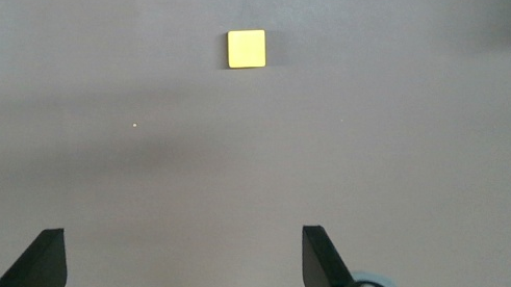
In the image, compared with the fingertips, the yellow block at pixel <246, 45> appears higher.
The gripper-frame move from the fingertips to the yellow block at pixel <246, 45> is 2 inches right, 3 inches up and 16 inches forward.
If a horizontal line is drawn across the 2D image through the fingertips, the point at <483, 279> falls below it.
